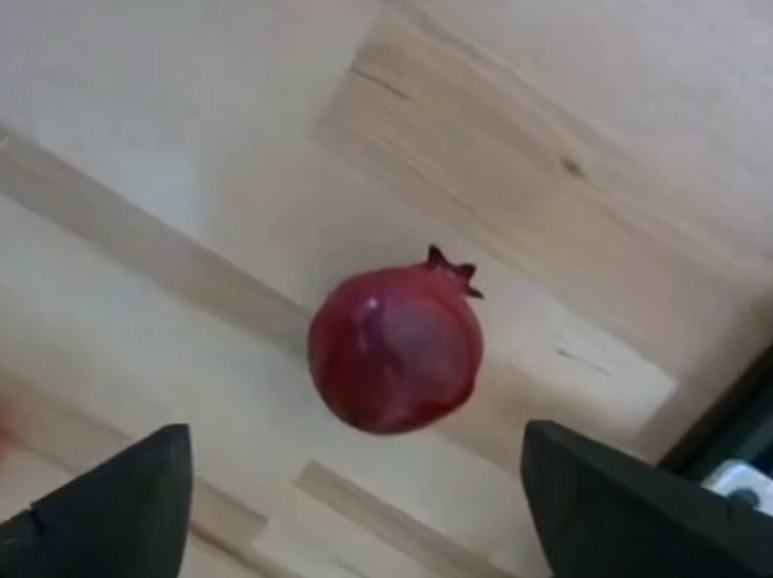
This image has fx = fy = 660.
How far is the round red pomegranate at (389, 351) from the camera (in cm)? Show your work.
Real size ≈ 4.4 cm
Edges: (313, 380), (475, 319)
Size in the image = √((475 - 313)² + (380 - 319)²) = 173 px
Depth = focal length × real size / size in the image = 660 × 4.4 / 173 = 16.8 cm
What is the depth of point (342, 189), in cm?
18.5
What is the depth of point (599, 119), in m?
0.17
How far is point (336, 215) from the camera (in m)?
0.19
